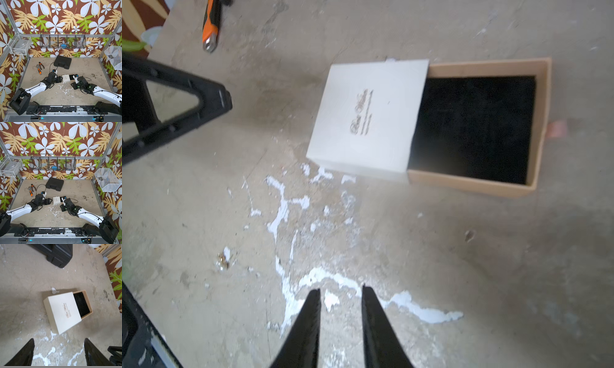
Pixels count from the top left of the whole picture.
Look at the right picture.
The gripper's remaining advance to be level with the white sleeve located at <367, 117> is 12 cm.
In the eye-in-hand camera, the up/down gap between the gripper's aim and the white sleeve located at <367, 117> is 6 cm up.
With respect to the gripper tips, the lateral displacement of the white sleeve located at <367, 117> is 2 cm to the right.
